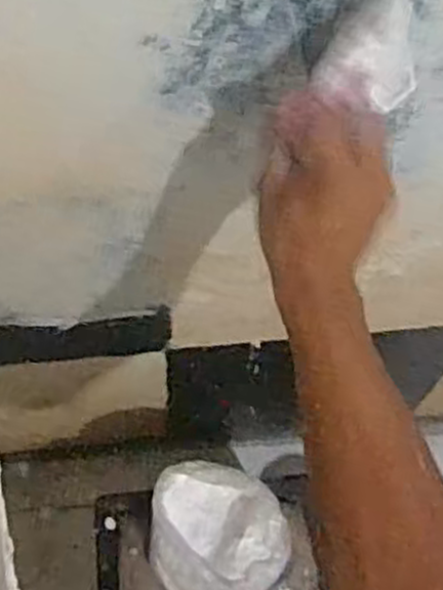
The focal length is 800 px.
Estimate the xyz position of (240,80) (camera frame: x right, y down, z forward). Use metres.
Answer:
(0.013, -0.147, 0.535)

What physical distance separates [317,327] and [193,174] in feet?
0.653

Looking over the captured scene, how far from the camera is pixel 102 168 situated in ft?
2.016

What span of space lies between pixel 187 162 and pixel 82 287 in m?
0.227

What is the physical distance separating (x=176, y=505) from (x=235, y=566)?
0.094 m

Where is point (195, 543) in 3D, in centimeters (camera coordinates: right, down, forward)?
(-3.5, 29.3, 99.6)

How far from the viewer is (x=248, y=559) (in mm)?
973

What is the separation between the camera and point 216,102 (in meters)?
0.553

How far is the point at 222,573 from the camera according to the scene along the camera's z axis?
38.28 inches

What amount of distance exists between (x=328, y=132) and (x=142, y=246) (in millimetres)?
308

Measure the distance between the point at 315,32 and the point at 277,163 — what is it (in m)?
0.087

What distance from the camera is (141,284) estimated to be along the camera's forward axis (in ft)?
2.619

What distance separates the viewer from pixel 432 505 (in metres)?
0.456

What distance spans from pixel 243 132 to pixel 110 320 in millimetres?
360

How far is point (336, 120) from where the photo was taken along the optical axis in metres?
0.464

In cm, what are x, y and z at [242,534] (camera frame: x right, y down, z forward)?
(2.1, 27.9, 99.4)

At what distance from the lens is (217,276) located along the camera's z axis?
41.66 inches

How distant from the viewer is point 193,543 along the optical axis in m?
0.994
